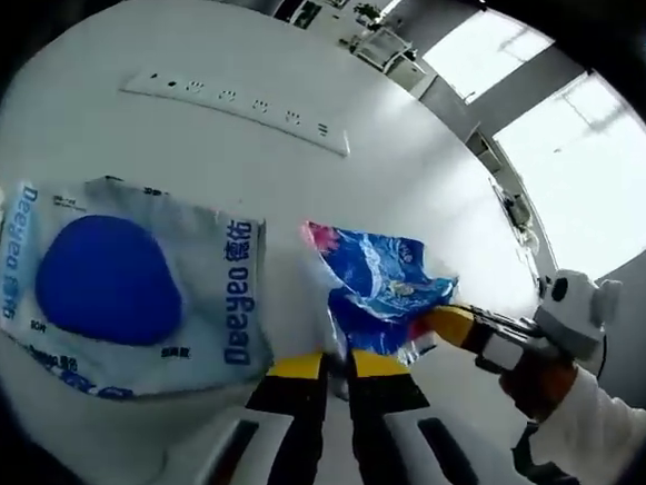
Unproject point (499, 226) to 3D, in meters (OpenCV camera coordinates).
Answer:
(0.609, -0.061, 0.646)

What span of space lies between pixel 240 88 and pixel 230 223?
0.200 meters

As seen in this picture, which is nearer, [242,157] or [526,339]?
[526,339]

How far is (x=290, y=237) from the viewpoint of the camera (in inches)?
7.23

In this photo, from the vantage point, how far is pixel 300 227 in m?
0.193

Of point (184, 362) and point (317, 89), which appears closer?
point (184, 362)

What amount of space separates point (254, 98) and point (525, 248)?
1364 millimetres

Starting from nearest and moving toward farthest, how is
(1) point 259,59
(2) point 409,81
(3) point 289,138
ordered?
(3) point 289,138, (1) point 259,59, (2) point 409,81

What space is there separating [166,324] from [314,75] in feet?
1.403

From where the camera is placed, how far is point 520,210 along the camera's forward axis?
3.157ft

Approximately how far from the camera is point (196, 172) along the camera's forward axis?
0.160 metres

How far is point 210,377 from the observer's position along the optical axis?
0.330 ft

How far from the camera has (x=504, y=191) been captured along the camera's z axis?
1.111 meters

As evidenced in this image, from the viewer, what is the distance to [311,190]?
0.717 ft

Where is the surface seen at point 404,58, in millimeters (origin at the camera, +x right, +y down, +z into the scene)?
(949, -2289, 2113)

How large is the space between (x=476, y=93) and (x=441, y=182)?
2807 mm

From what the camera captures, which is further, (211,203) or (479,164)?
(479,164)

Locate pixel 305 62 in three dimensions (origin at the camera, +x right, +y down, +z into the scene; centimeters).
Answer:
(-4.1, -34.7, 35.7)

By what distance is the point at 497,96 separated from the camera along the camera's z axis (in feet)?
5.678

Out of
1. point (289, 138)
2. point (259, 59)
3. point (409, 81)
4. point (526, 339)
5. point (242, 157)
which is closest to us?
point (526, 339)

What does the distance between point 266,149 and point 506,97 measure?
295.6 cm

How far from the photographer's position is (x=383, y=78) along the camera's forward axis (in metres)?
0.614

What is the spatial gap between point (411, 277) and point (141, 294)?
0.188m
